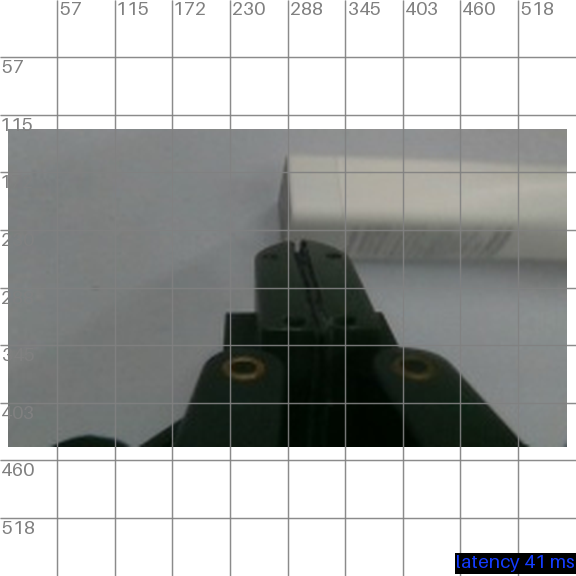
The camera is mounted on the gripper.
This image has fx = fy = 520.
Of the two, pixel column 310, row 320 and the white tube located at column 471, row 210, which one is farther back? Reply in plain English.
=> Comparing how far pixel column 310, row 320 and the white tube located at column 471, row 210 are from the camera, the farther is the white tube located at column 471, row 210.
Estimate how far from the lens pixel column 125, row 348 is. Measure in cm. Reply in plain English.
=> In camera coordinates, pixel column 125, row 348 has a depth of 11.5 cm.
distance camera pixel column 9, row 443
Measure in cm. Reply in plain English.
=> In camera coordinates, pixel column 9, row 443 has a depth of 10.3 cm.
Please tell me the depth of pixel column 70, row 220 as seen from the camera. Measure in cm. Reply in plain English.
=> From the viewpoint of this photo, pixel column 70, row 220 is 12.7 cm away.
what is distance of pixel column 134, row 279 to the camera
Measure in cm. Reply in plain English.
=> Along the camera's viewing axis, pixel column 134, row 279 is 12.3 cm out.
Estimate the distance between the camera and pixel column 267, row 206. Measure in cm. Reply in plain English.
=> The photo places pixel column 267, row 206 at a depth of 13.9 cm.
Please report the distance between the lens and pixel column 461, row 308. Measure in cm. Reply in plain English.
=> The distance from the camera to pixel column 461, row 308 is 13.5 cm.
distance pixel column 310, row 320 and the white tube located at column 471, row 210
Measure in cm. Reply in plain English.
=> The vector from pixel column 310, row 320 to the white tube located at column 471, row 210 has a length of 6.9 cm.
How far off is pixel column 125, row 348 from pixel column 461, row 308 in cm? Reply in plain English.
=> A string stretched from pixel column 461, row 308 to pixel column 125, row 348 would measure 8.4 cm.
